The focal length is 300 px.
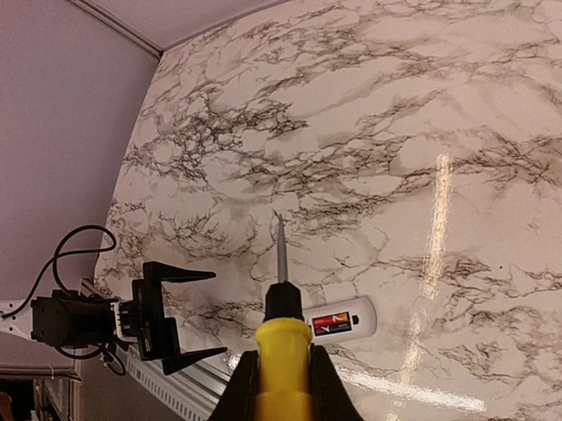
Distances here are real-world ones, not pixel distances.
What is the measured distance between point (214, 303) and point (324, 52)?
17.23 inches

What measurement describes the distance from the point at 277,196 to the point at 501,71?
35.7 centimetres

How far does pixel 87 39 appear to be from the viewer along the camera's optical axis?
0.67 meters

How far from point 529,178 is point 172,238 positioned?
21.83 inches

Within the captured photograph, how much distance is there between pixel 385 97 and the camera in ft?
1.22

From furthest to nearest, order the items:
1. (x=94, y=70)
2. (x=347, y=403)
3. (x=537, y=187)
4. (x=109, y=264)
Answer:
(x=94, y=70), (x=109, y=264), (x=537, y=187), (x=347, y=403)

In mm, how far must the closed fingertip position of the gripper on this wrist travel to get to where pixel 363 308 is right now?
252

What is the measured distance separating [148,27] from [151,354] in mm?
858

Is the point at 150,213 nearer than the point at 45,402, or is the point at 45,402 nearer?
the point at 150,213

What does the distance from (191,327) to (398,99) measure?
46.1cm

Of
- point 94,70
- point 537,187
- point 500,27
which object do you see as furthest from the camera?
point 94,70

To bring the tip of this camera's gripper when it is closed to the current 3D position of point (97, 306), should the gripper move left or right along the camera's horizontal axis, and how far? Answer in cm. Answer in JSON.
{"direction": "left", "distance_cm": 23.0}

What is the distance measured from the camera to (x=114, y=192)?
2.359 ft

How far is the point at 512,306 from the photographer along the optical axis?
233 mm

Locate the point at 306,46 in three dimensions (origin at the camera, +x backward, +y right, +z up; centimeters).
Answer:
(-47.5, 5.5, 28.3)

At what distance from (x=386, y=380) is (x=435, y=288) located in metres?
0.12

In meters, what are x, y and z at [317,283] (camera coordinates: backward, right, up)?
(-0.362, 0.053, -0.093)

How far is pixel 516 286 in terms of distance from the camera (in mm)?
235

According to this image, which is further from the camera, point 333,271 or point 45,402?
point 45,402

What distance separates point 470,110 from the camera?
0.30 m

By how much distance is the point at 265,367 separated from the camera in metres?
0.08

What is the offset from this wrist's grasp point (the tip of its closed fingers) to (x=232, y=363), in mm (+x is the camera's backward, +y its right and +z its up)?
(-304, -63, -174)

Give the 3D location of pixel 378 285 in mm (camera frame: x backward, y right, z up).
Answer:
(-322, 117, -87)

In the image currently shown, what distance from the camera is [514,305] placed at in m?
0.23

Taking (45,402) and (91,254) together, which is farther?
(45,402)

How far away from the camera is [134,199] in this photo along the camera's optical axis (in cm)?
64.8

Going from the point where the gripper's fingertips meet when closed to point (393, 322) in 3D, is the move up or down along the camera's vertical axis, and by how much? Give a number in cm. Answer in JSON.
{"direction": "down", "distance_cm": 7.4}
